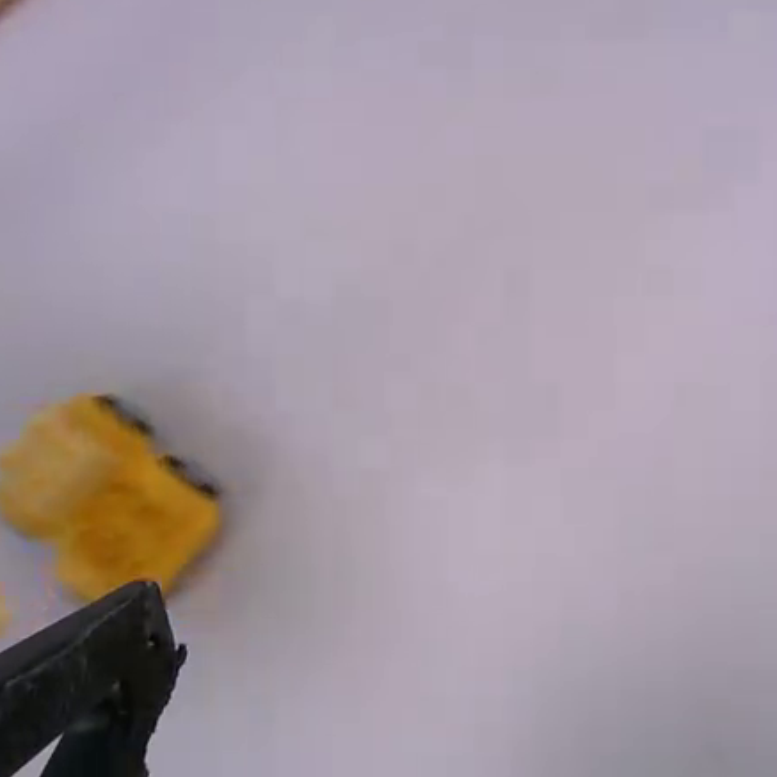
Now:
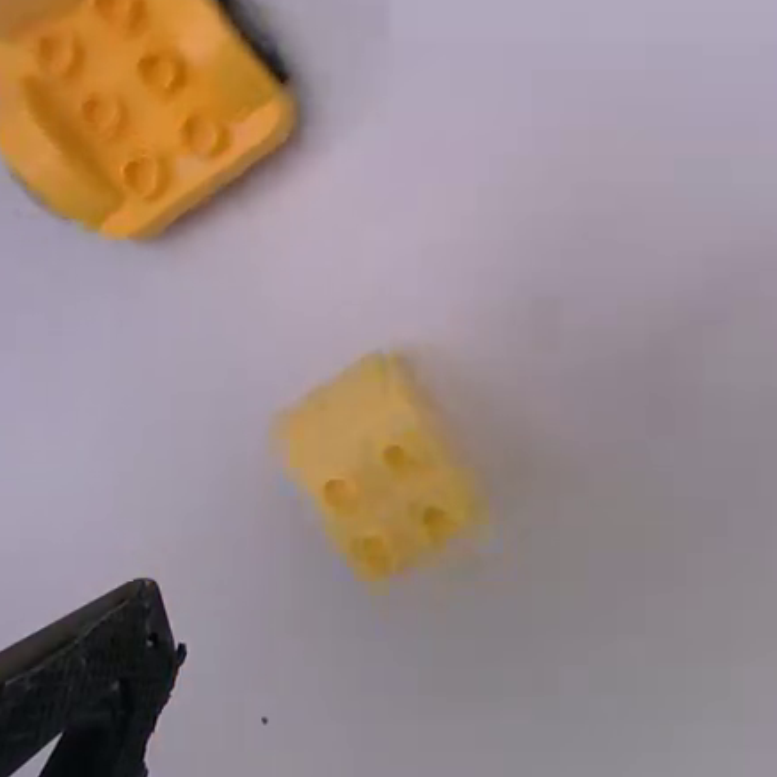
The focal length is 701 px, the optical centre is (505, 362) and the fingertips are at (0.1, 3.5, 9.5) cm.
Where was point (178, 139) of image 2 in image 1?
[155, 548]
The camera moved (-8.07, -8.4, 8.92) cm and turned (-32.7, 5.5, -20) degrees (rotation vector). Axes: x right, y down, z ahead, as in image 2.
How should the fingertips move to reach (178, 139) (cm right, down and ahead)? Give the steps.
Same point in image 1: (155, 548)
Lens distortion: small
Without the rotation = (155, 548) rotated by (32.7, -5.5, 20) degrees = (65, -23)
Shift in y = -23 − 139 = -162 px
Pixels from centre = -23 − 362 = -385 px
Depth = (focal length × move down − pixels from centre × move ahead) / shift = (701 × (-8.4) − (-385) × 8.92) / (-162) = (-5888.4 − (-3434.2)) / (-162) = -2454.2 / (-162) = 15.1 cm
Right of the camera = (x − centre x) × depth / focal length = (178 − 505) × 15.1 / 701 = -7.0 cm
Down from the camera = (y − centre y) × depth / focal length = (139 − 362) × 15.1 / 701 = -4.8 cm
Offset = (right, down, depth) − fingertips = (-7.0, -4.8, 15.1) − (0.1, 3.5, 9.5) = (-7.1, -8.3, 5.6) cm
Between the fingers? no
